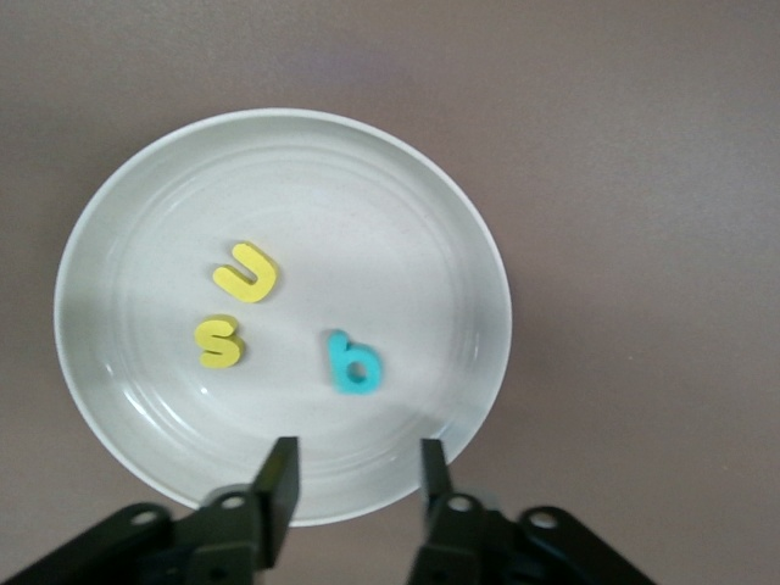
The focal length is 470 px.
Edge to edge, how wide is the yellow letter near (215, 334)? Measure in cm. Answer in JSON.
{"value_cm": 1.9}

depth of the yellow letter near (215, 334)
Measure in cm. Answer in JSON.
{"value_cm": 22.2}

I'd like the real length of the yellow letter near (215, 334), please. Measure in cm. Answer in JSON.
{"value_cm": 2.6}

